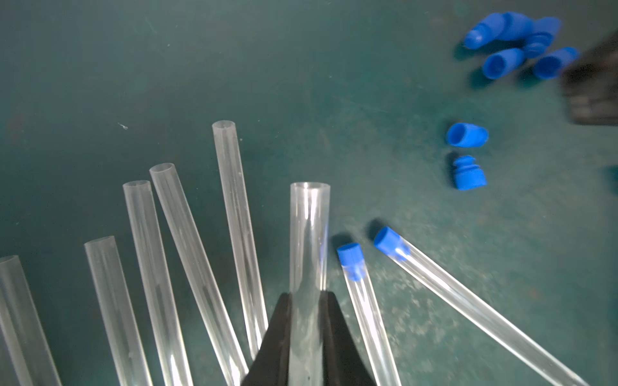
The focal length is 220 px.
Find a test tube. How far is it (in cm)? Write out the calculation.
Pixel: (138, 190)
Opposite edges: (143, 287), (170, 281)
Apparent span = √((170 − 143)² + (287 − 281)²) = 28 px
True span ≈ 1.8 cm
Distance from the camera = focal length × true span / apparent span = 220 × 1.8 / 28 = 14.1 cm
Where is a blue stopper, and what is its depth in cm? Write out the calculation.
Pixel: (468, 173)
Opposite edges: (464, 155), (472, 188)
Apparent span = √((472 − 464)² + (188 − 155)²) = 34 px
True span ≈ 2.1 cm
Distance from the camera = focal length × true span / apparent span = 220 × 2.1 / 34 = 13.6 cm
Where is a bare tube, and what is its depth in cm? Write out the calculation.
Pixel: (101, 251)
Opposite edges: (102, 318), (133, 310)
Apparent span = √((133 − 102)² + (318 − 310)²) = 32 px
True span ≈ 2.1 cm
Distance from the camera = focal length × true span / apparent span = 220 × 2.1 / 32 = 14.4 cm
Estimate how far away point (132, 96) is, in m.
0.15
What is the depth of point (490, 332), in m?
0.14
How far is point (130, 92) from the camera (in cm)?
15.5
